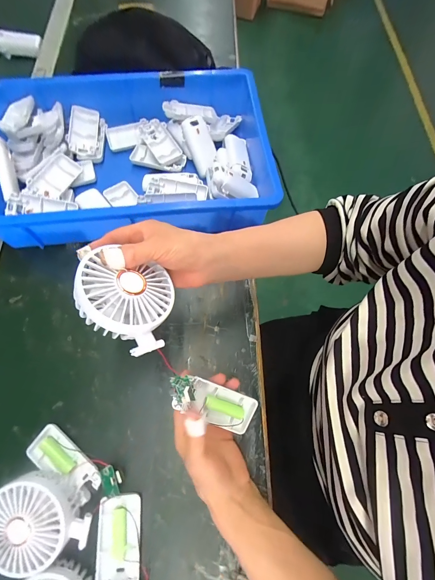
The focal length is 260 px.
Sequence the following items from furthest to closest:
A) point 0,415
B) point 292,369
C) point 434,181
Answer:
point 292,369 → point 0,415 → point 434,181

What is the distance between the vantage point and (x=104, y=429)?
317 mm

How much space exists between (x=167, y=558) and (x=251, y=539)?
4.54 inches

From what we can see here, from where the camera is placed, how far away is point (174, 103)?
0.528 m

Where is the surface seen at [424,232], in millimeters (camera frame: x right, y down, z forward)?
(180, -47, 240)

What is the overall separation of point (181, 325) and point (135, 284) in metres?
0.159

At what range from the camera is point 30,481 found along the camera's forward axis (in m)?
0.249

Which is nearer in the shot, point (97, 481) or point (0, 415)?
point (97, 481)

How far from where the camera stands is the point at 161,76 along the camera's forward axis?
1.618 feet

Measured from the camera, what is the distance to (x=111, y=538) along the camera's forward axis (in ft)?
0.854

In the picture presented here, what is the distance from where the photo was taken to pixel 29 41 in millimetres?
659

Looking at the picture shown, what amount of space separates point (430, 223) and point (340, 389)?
16.3 cm

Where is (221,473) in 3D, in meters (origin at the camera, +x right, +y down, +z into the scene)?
(0.003, 0.176, 0.235)

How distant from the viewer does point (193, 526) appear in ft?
0.917

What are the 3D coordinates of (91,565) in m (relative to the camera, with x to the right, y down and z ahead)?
(-0.143, 0.313, 0.266)

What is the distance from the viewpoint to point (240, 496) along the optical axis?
0.803 feet

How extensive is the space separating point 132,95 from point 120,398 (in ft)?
1.747

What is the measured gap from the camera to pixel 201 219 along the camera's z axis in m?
0.404

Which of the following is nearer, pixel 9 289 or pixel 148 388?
pixel 148 388

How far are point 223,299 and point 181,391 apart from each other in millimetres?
177

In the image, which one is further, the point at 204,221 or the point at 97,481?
the point at 204,221

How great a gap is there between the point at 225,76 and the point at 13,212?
41.7cm

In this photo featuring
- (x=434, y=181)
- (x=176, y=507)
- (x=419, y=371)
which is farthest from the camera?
(x=176, y=507)
